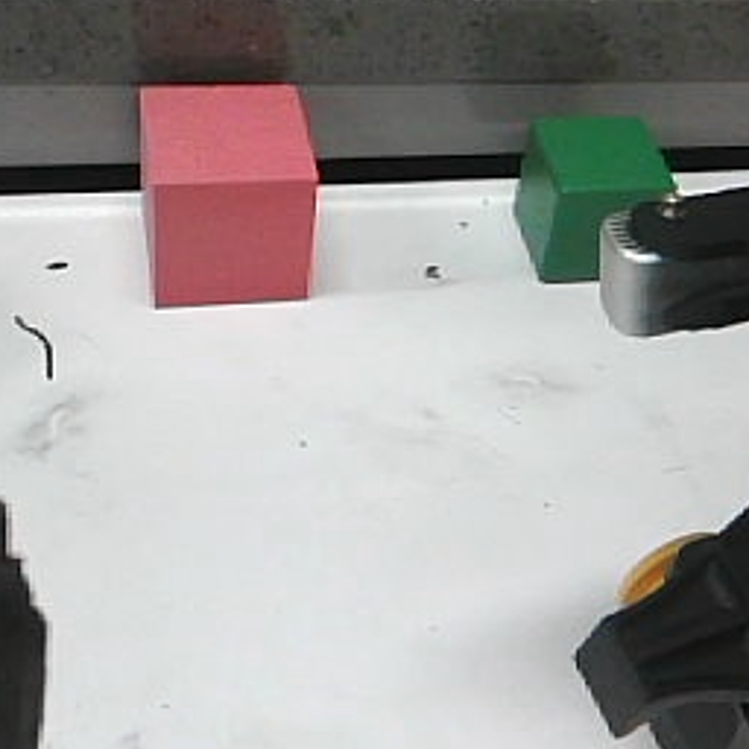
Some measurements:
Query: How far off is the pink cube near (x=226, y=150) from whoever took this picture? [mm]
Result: 521 millimetres.
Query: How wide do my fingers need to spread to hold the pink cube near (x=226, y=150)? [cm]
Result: About 5.9 centimetres, judging by the image.
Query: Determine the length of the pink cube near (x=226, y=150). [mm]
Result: It's 82 millimetres long.
